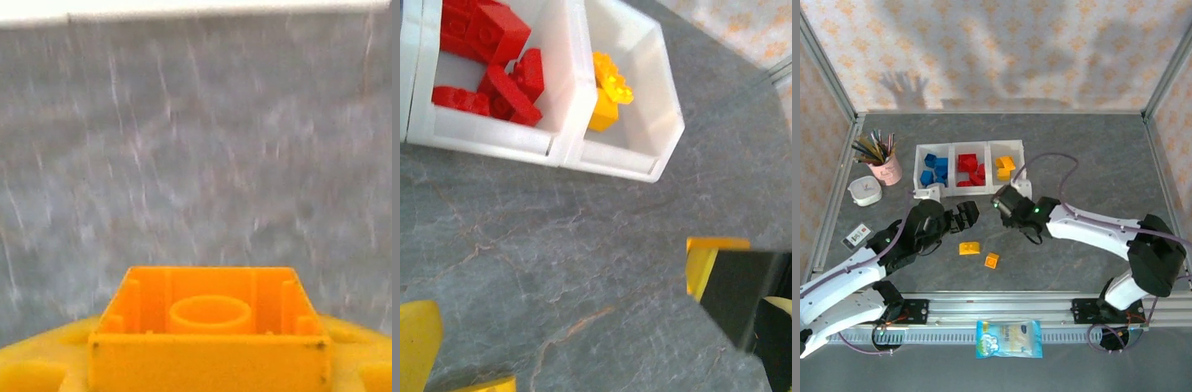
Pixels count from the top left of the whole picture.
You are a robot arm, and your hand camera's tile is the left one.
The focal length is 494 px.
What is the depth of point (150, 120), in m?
0.21
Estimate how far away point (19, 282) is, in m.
0.20
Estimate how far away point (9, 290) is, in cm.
20.3
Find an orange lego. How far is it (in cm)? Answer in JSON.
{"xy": [208, 359], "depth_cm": 6.3}
